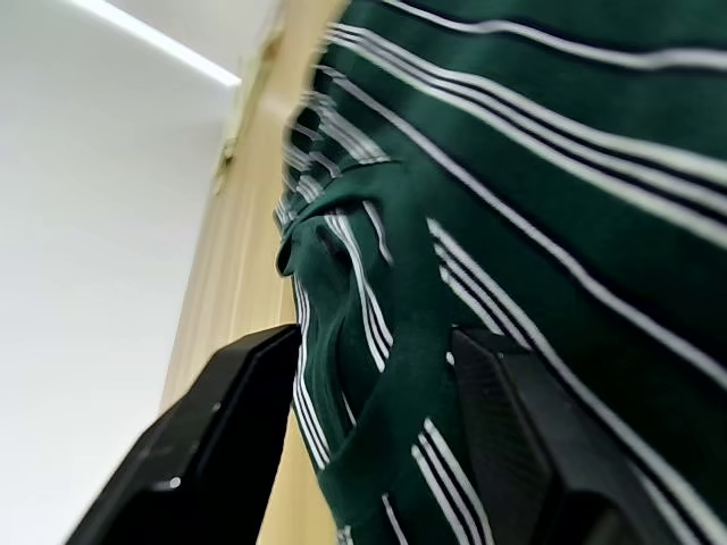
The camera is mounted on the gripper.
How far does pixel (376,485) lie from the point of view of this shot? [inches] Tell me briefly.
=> Approximately 4.4 inches.
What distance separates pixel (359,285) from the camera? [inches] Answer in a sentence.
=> The camera is 5.5 inches from pixel (359,285).
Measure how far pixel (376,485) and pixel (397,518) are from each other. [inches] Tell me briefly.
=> About 0.4 inches, straight-line.
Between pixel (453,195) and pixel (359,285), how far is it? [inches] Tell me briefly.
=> ~2.0 inches
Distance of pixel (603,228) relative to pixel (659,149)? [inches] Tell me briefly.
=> 1.0 inches or so.
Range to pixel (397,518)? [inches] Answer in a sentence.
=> It's roughly 4.2 inches from the lens.
